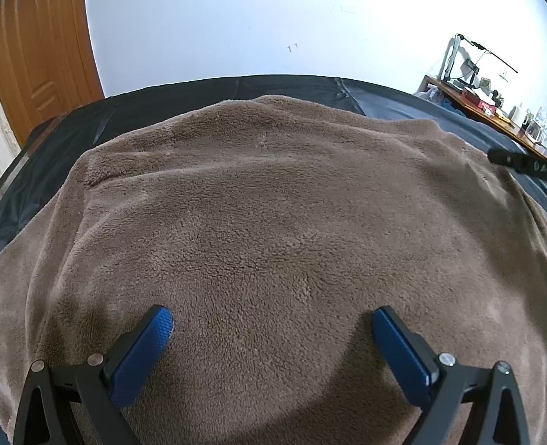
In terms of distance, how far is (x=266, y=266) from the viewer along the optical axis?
0.380 ft

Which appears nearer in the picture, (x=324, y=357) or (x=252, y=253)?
(x=324, y=357)

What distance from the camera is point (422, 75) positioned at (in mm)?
1240

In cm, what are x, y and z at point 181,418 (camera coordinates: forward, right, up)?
(7.3, -4.0, -8.5)

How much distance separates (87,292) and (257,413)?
107mm

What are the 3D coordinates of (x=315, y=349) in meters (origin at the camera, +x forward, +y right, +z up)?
(0.095, 0.019, -0.056)

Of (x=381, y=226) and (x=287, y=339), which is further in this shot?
(x=381, y=226)

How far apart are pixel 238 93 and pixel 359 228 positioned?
0.24m

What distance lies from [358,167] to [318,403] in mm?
145

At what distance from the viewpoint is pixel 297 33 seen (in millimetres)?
1107

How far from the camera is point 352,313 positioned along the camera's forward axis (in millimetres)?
104

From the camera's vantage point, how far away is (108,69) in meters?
1.09

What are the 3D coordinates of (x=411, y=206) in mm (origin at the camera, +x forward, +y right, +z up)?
(144, 94, 12)

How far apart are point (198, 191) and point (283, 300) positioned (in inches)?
3.09

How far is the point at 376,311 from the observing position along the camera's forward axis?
0.318ft

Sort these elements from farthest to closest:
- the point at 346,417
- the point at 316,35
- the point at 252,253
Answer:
the point at 316,35 > the point at 252,253 > the point at 346,417

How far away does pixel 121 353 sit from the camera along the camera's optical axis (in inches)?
2.50

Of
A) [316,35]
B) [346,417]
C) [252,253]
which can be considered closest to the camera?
[346,417]

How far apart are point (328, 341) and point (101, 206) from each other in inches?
6.25

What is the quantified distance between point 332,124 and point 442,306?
159 millimetres

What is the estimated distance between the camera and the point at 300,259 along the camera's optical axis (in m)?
0.12

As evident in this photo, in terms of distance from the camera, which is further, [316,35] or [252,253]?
[316,35]

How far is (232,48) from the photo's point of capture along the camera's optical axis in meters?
1.17
